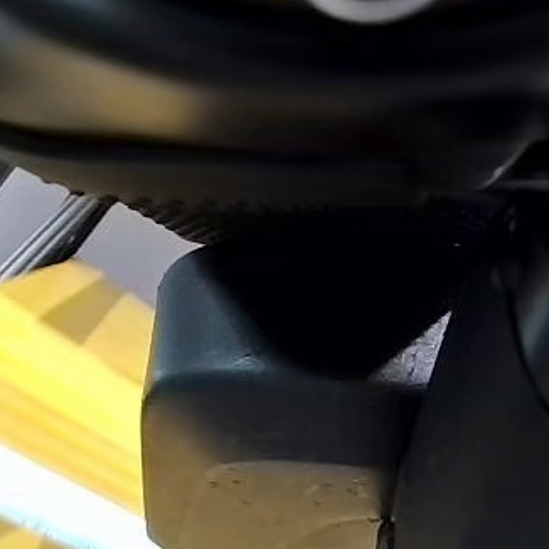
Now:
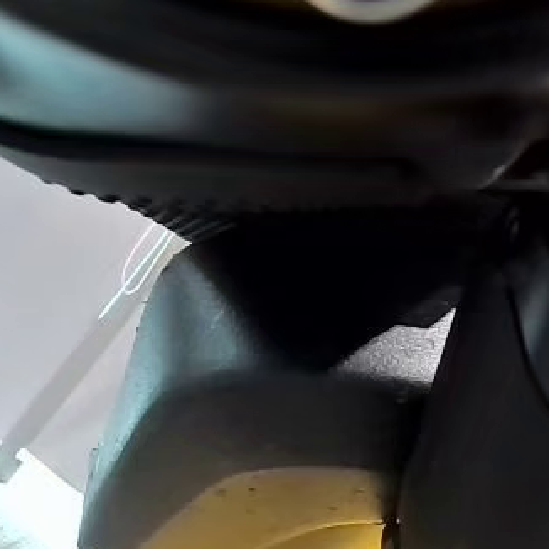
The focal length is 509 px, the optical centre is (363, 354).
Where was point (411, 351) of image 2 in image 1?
moved
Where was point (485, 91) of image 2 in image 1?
on the gripper
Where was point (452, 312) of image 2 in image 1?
moved
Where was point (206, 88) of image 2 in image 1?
on the gripper
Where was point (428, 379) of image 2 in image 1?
moved
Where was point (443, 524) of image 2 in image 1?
on the gripper
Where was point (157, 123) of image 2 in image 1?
on the gripper
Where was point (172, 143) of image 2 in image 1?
on the gripper
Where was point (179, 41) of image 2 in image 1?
on the gripper
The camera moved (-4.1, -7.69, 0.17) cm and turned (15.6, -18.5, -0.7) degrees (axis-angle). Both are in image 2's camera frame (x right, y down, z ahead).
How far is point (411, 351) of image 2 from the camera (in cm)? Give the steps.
Same point in image 1: it moved, so can't triangulate
Depth ≈ 7.6 cm
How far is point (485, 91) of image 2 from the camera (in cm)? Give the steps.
Same point in image 1: it moves with the camera, so can't triangulate
Depth ≈ 4.7 cm
